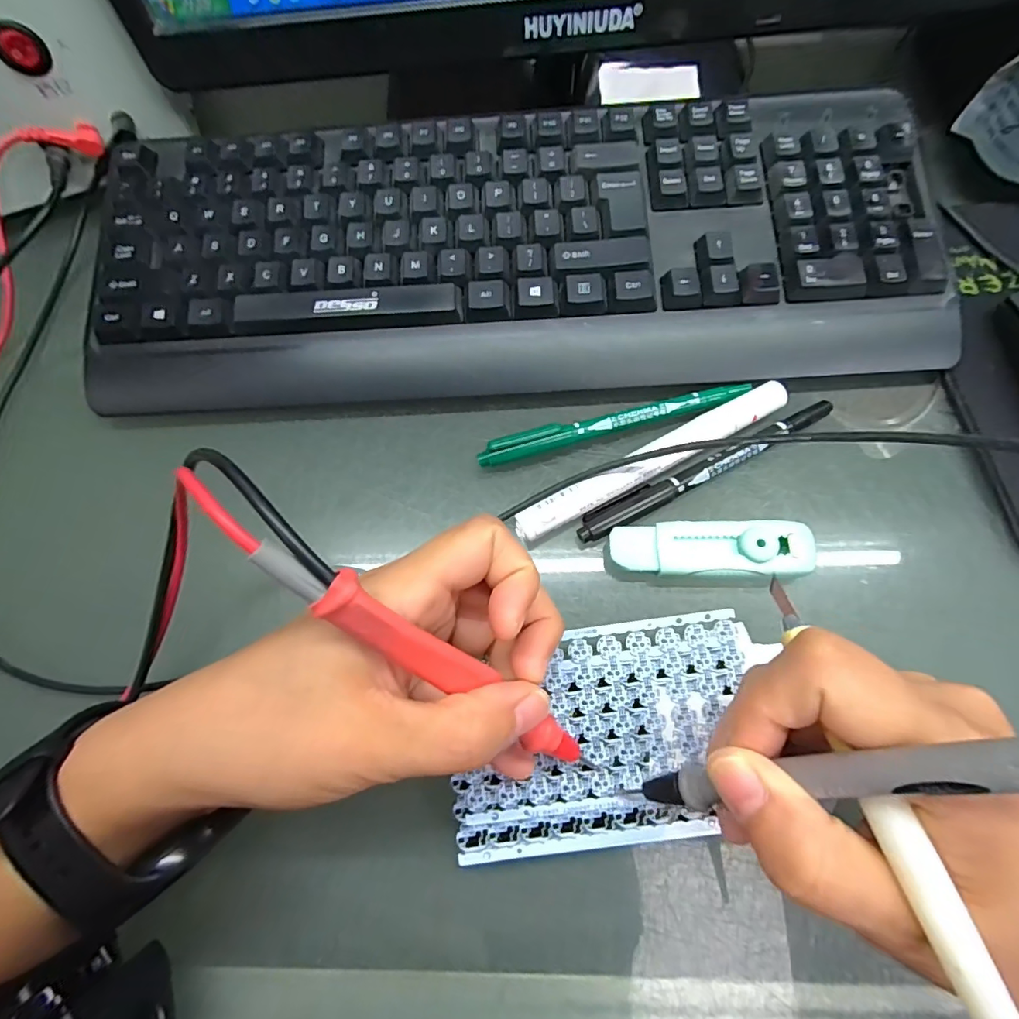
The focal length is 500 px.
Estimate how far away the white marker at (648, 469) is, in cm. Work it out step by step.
Opposite edges: (515, 533), (786, 389)
Physical span parallel to the image plane: about 14.5 cm
Span in pixels = sqrt((786 - 515)^2 + (533 - 389)^2) = 307 px
Distance = focal length * physical span / span in pixels = 500 * 14.5 / 307 = 23.6 cm
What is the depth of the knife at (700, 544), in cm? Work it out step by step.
Opposite edges: (608, 548), (816, 548)
Physical span parallel to the image plane: about 9.2 cm
Span in pixels = 816 - 608 = 208 px
Distance = focal length * physical span / span in pixels = 500 * 9.2 / 208 = 22.1 cm
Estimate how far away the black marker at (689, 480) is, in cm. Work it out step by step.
Opposite edges: (576, 535), (831, 403)
Physical span parallel to the image plane: about 13.6 cm
Span in pixels = sqrt((831 - 576)^2 + (535 - 403)^2) = 287 px
Distance = focal length * physical span / span in pixels = 500 * 13.6 / 287 = 23.7 cm
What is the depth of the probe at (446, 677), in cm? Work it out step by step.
Opposite edges: (327, 588), (580, 752)
Physical span parallel to the image plane: about 9.4 cm
Span in pixels = sqrt((580 - 327)^2 + (752 - 588)^2) = 302 px
Distance = focal length * physical span / span in pixels = 500 * 9.4 / 302 = 15.6 cm
